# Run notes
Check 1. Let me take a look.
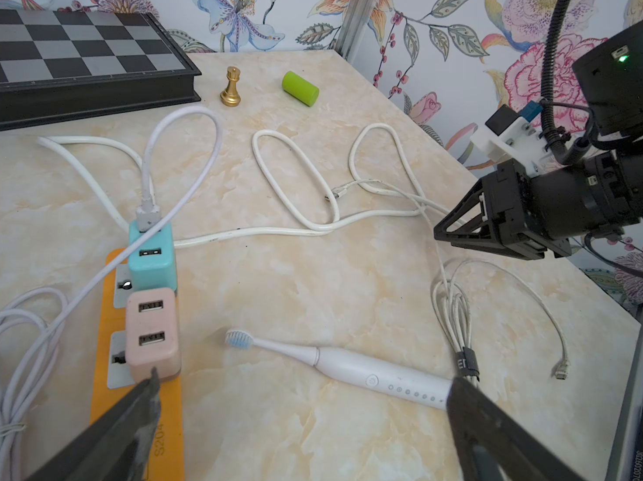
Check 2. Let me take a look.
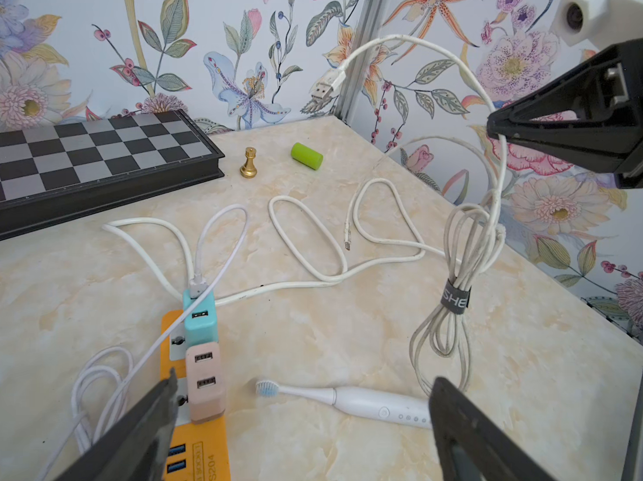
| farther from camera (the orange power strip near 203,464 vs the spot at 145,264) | the spot at 145,264 |
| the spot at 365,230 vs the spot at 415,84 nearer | the spot at 365,230 |
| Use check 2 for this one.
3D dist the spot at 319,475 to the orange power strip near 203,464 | 10 cm |
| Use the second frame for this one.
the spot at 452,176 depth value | 67 cm |
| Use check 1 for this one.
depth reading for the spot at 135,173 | 30 cm |
